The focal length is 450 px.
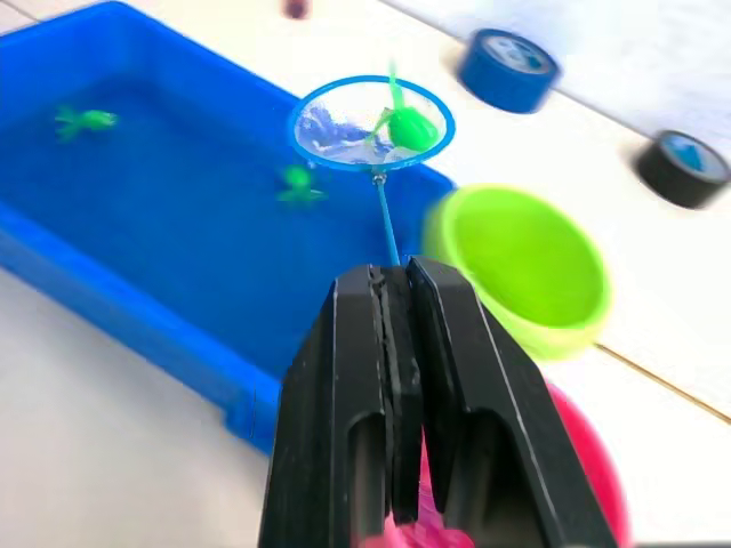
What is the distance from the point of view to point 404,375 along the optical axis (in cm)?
6.4

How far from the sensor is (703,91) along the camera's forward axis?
0.594m

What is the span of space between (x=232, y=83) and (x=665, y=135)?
0.527 metres

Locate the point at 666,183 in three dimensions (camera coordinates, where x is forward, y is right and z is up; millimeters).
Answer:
(536, 365, 106)

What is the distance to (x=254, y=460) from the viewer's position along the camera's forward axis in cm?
24.6

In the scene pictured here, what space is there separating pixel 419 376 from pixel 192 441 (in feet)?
0.705

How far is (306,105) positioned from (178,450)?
0.195 m

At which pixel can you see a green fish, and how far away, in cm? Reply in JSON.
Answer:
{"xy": [414, 128], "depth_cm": 23.0}

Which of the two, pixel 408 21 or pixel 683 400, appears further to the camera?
pixel 408 21

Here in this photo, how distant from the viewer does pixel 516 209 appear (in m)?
0.300

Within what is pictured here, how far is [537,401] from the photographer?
0.060 meters

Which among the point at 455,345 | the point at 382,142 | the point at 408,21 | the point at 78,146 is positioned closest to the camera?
the point at 455,345

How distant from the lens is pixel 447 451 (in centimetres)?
6.3

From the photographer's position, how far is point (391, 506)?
0.066 m

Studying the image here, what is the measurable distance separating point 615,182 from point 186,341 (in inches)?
21.09

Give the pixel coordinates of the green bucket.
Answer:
[520, 263]

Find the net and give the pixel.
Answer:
[368,121]

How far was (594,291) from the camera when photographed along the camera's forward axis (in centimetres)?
28.2

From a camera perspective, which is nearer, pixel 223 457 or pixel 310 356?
pixel 310 356

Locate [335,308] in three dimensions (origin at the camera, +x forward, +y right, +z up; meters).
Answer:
(0.070, -0.005, -0.006)
